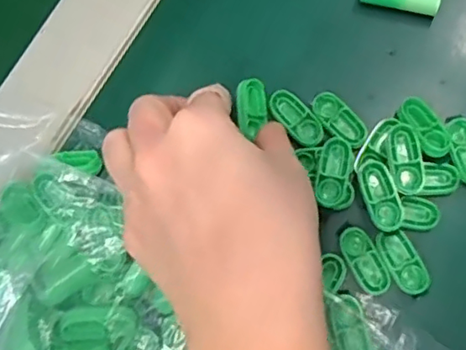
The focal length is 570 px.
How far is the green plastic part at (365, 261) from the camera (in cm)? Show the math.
Endpoints: (345, 228), (384, 293)
Actual size ~ 3.7 cm
Size in pixels = sqrt((384 - 345)**2 + (293 - 228)**2) = 76 px
Distance = focal length * actual size / size in pixels = 570 * 3.7 / 76 = 27.8 cm
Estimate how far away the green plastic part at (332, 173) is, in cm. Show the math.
Endpoints: (335, 136), (333, 209)
Actual size ~ 3.6 cm
Size in pixels = sqrt((335 - 333)**2 + (209 - 136)**2) = 73 px
Distance = focal length * actual size / size in pixels = 570 * 3.6 / 73 = 28.1 cm
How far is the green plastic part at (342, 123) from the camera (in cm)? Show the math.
Endpoints: (316, 95), (362, 145)
Actual size ~ 3.5 cm
Size in pixels = sqrt((362 - 316)**2 + (145 - 95)**2) = 68 px
Distance = focal length * actual size / size in pixels = 570 * 3.5 / 68 = 29.3 cm
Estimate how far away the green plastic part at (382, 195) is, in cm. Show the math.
Endpoints: (366, 159), (393, 231)
Actual size ~ 3.7 cm
Size in pixels = sqrt((393 - 366)**2 + (231 - 159)**2) = 77 px
Distance = focal length * actual size / size in pixels = 570 * 3.7 / 77 = 27.4 cm
